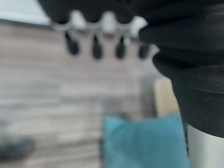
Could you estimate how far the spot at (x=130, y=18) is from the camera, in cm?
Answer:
12
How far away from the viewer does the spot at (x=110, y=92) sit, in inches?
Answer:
26
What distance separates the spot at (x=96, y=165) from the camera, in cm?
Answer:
56
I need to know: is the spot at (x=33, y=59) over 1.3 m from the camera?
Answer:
No
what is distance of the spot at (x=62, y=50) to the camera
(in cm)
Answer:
65
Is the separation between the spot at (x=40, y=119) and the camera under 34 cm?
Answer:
No
